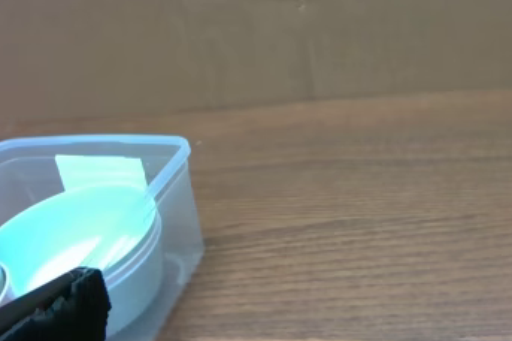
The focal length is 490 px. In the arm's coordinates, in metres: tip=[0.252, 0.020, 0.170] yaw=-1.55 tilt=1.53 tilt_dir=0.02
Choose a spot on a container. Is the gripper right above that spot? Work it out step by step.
Container: pixel (24, 171)
Going straight down, the gripper lands: below the image
Error right in the image ≈ -0.271 m
Error up in the image ≈ 0.267 m
Image right, in the arm's axes = (cos(yaw), sin(yaw)) = (cos(-1.55), sin(-1.55)) = (0.021, -1.000)
Image up, in the arm's axes = (-sin(yaw), cos(yaw)) = (1.000, 0.021)
Move = error right · image right + error up · image up = -0.271 · (0.021, -1.000) + 0.267 · (1.000, 0.021) = (0.261, 0.277) m
Goal = tip + move = (0.252, 0.020) + (0.261, 0.277) = (0.513, 0.297) m
Length of the move = √(0.261² + 0.277²) = 0.381 m
Lined up (within 0.02 m)? 0.381 ≥ 0.02, so no
